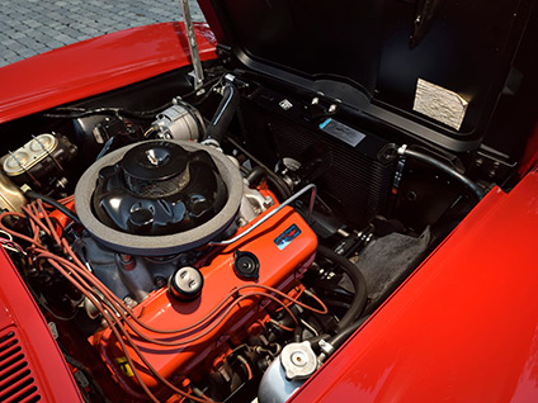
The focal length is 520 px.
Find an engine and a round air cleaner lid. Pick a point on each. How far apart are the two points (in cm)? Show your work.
Engine: at (169, 265), depth ≈ 125.4 cm
Round air cleaner lid: at (159, 197), depth ≈ 119.0 cm
Difference in the image plane ≈ 16.2 cm
Depth difference = 125.4 - 119.0 = 6.4 cm
Straight-line distance = √(difference in the image plane² + depth difference²) = √(16.2² + 6.4²) = 17.4 cm
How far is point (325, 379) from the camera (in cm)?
94.4
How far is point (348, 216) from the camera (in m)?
1.609
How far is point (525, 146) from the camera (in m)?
1.168
